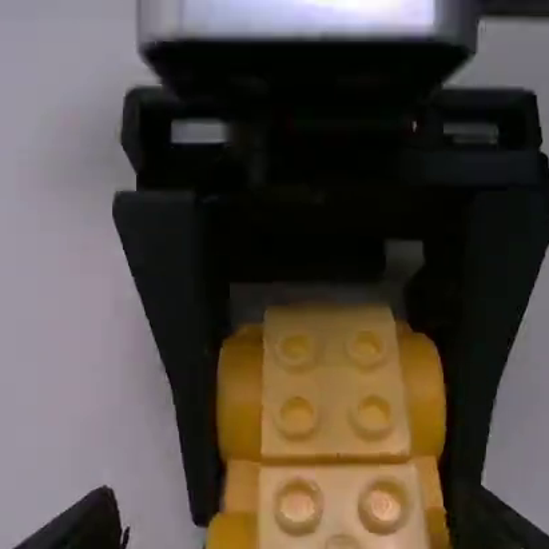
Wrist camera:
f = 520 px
how far sideways is the assembly seen at <333, 460> from the tool tip Looks like 0.009 m to the right.
Measured only along the gripper's pointing direction, how far away from the fingertips is the assembly seen at <333, 460>? The assembly seen at <333, 460>: 0.013 m.
